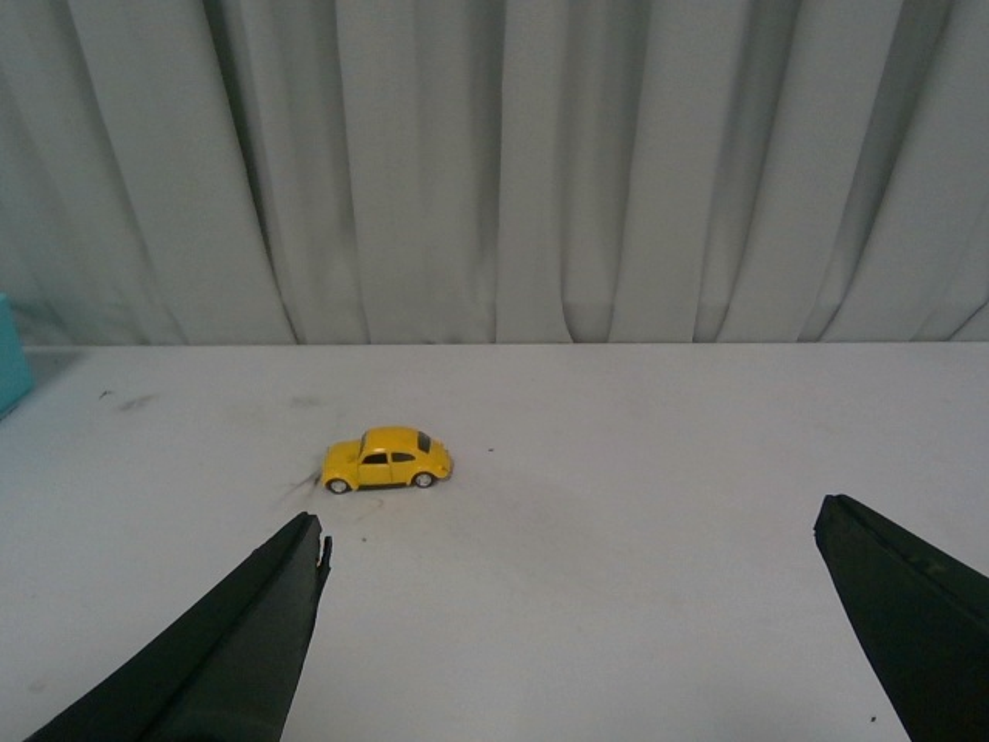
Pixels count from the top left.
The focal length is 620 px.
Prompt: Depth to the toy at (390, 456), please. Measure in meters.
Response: 0.464 meters

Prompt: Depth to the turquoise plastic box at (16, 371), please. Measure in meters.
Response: 0.577 meters

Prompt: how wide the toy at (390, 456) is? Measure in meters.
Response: 0.046 meters

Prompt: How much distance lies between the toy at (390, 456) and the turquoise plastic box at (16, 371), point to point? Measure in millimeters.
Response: 397 millimeters

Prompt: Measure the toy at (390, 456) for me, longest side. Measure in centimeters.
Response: 9.4 centimeters

